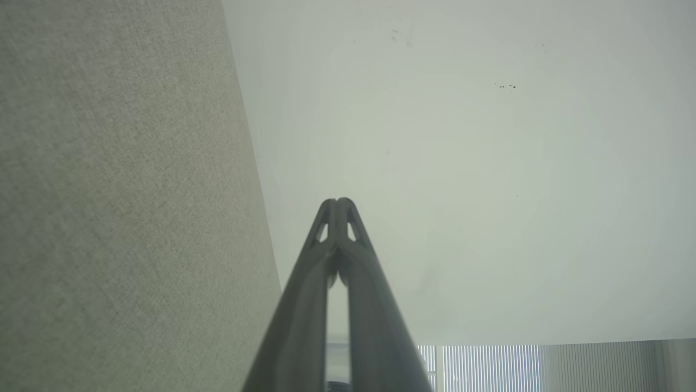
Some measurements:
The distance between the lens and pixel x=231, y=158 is 12.3 in.
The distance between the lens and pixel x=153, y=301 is 7.4 in.
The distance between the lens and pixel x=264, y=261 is 17.2 in.
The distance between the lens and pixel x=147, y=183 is 7.1 in.
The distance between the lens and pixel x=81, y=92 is 5.2 in.
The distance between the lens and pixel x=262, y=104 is 23.1 in.
